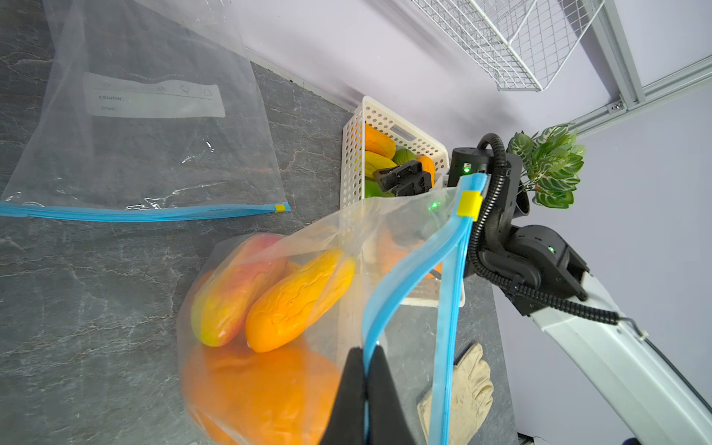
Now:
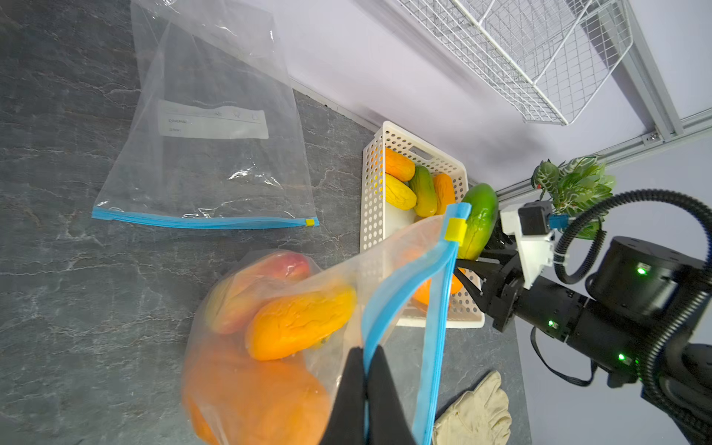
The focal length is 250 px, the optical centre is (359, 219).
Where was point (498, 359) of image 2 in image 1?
[479, 331]
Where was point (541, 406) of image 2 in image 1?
[520, 370]
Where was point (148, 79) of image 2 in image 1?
[67, 47]
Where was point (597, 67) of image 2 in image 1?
[569, 29]
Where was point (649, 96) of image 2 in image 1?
[616, 63]
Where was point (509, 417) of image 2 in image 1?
[491, 385]
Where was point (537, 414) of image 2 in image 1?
[516, 378]
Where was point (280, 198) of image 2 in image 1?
[244, 184]
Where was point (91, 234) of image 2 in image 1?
[6, 236]
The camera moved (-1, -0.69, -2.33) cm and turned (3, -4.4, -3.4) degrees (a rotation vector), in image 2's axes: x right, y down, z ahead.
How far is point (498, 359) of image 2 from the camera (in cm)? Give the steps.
In image 1: (479, 331)
Lens distortion: small, but non-square pixels can throw off triangulation
Depth ≈ 61.3 cm
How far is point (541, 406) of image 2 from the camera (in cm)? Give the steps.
In image 1: (520, 370)
Lens distortion: small, but non-square pixels can throw off triangulation
Depth ≈ 64.9 cm
